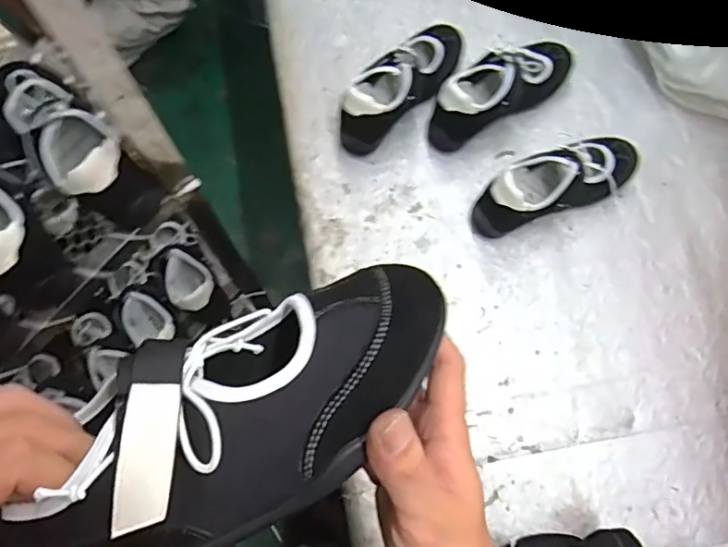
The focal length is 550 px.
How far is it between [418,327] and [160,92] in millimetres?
1571

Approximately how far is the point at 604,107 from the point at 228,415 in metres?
0.77

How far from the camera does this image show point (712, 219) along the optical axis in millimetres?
753

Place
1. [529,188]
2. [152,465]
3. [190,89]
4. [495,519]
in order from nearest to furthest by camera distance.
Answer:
[152,465], [495,519], [529,188], [190,89]

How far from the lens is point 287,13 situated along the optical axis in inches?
33.07

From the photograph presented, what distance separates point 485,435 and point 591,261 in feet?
0.90

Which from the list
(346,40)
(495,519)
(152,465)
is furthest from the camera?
(346,40)

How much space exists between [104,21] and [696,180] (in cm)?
139.4

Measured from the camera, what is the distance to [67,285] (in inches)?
21.93

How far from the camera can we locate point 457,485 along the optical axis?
258 millimetres

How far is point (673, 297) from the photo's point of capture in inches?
28.57

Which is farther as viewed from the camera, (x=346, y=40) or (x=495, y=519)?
(x=346, y=40)

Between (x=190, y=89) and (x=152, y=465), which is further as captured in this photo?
(x=190, y=89)

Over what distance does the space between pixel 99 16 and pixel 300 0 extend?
0.86 m

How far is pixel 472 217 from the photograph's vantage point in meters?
0.75

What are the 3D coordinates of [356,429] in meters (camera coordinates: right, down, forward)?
(-0.003, 0.067, 0.236)

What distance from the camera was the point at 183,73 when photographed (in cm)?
158.6

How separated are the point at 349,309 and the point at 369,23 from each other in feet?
2.35

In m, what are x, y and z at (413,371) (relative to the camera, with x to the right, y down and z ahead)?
(0.022, 0.044, 0.248)

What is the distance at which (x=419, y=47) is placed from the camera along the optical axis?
77.1 centimetres

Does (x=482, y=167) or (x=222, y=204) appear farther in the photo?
(x=222, y=204)

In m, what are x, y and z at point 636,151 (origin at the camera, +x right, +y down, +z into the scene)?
(0.377, -0.168, 0.761)

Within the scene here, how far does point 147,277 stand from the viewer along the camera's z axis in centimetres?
88.1
